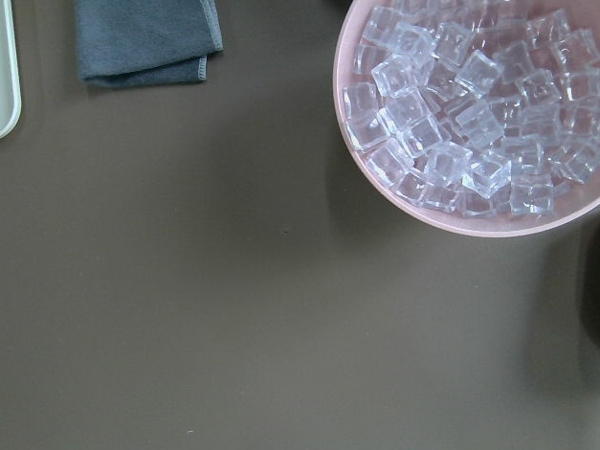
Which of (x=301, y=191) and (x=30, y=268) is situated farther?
(x=30, y=268)

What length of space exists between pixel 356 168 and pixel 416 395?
203 mm

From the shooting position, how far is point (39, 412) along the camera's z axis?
0.429 meters

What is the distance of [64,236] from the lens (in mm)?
417

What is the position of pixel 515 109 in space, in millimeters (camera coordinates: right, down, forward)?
(154, -83, 317)

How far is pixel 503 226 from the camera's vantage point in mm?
287

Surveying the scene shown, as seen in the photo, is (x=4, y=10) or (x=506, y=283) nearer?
(x=506, y=283)

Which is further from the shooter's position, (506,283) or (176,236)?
(176,236)

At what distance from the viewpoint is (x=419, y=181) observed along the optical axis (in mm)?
307

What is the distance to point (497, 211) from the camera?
30.3 cm

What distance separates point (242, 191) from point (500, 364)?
266 mm

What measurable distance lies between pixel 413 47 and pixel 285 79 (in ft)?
0.405

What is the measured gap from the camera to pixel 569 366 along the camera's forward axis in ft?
1.204

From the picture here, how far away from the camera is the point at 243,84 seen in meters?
0.389

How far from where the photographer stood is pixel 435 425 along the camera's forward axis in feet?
1.255

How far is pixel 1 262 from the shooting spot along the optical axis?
0.426 metres

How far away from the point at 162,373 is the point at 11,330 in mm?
157

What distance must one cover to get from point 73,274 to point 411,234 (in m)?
0.315

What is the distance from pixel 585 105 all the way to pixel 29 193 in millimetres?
471

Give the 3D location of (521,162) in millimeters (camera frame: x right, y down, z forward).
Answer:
(151, -43, 303)

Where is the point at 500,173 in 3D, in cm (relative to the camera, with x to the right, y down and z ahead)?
(13.7, -3.5, 30.3)

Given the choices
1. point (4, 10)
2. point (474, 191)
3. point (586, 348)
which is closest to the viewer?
point (474, 191)

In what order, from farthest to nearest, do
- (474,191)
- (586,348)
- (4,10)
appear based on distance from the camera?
(4,10) > (586,348) > (474,191)
